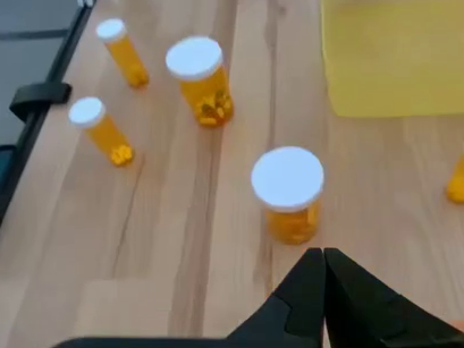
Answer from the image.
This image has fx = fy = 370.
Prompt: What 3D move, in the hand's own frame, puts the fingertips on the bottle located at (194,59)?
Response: Left 8.2 cm, up 5.7 cm, forward 21.1 cm.

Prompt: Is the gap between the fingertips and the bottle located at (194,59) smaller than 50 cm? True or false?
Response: True.

